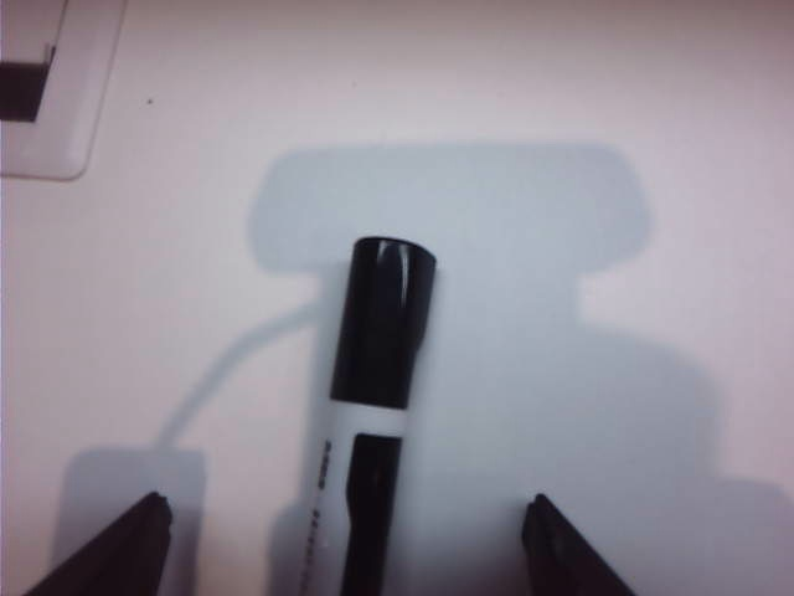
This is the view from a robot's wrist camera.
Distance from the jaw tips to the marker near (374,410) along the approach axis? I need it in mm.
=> 13 mm ahead.
